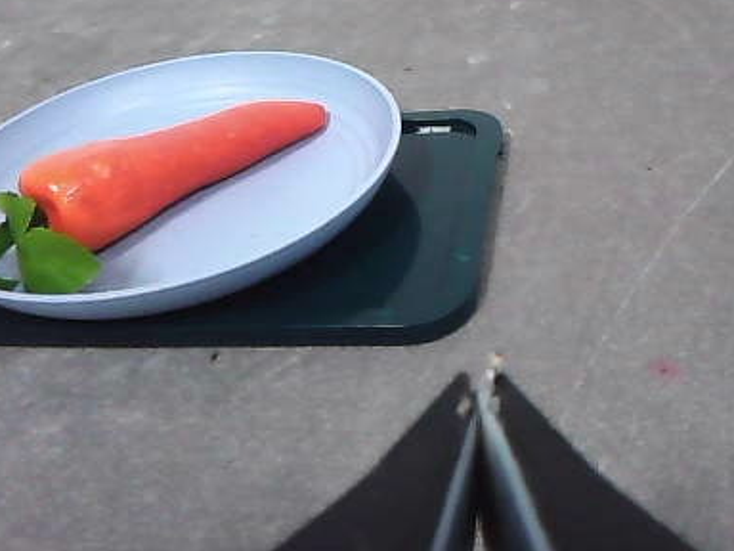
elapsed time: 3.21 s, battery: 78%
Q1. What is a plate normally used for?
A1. A plate is normally used for holding and serving food.

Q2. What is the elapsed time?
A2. 3.21 s

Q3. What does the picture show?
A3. A toy-like orange carrot with green leaves lies on a pale blue plate, which rests on a dark green board on a grey surface, with a gripper's tips in the foreground.

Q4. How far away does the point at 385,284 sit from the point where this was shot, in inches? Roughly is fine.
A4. About 13 inches

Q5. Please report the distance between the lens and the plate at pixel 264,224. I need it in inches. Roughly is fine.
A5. About 15 inches

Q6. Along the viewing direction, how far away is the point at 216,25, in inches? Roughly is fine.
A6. About 23 inches

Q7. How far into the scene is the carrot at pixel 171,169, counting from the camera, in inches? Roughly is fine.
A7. About 15 inches

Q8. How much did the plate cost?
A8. The photo can't tell me what the plate cost.

